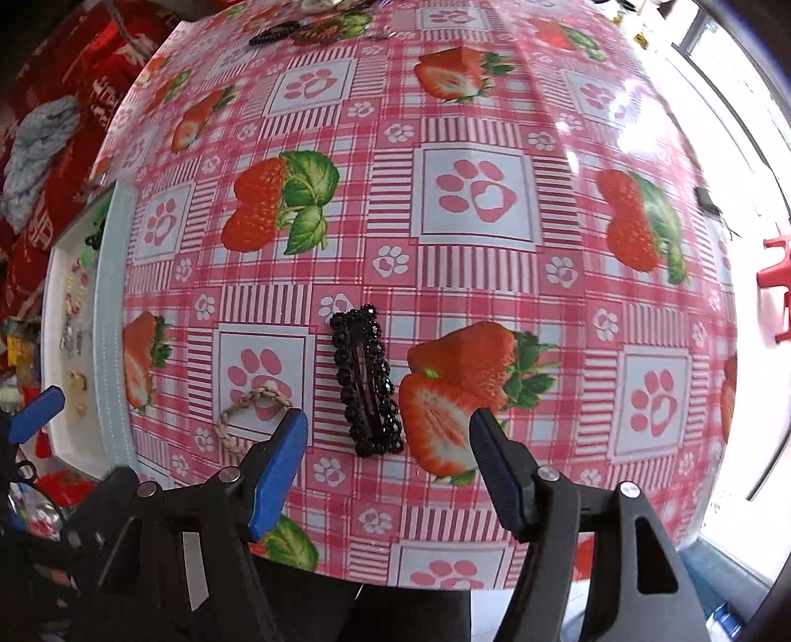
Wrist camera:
**Am I right that the black hair clip at (x=364, y=369) is wider than 13 mm? Yes or no?**
yes

**Guess the length of the black hair clip at (x=364, y=369).**
78 mm end to end.

**How much distance lies between the black hair clip at (x=364, y=369) and the pink strawberry-print cloth at (x=462, y=213), point to point?**
About 103 mm.

**Compute the depth of the pink strawberry-print cloth in camera coordinates.**
Approximately 160 mm.

**Give me the range from the camera to the black hair clip at (x=364, y=369).**
Roughly 156 mm from the viewpoint.

